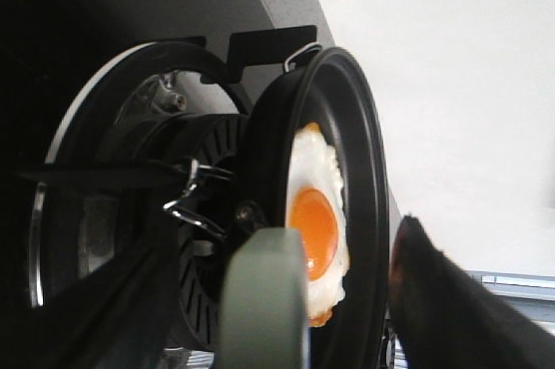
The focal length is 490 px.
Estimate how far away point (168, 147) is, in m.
0.20
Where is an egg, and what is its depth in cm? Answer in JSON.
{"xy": [315, 184], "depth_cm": 22.9}
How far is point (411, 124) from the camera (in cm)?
62.2
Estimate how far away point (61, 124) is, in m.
0.17
